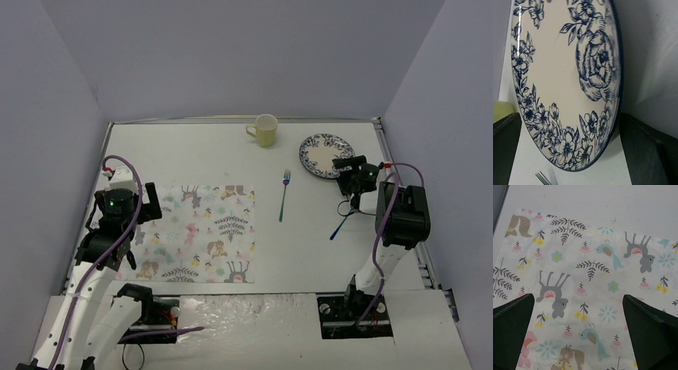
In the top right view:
how far forward along the gripper's axis is the plate at <561, 45> relative to the finger tips
No need to be exact.
=> 4 inches
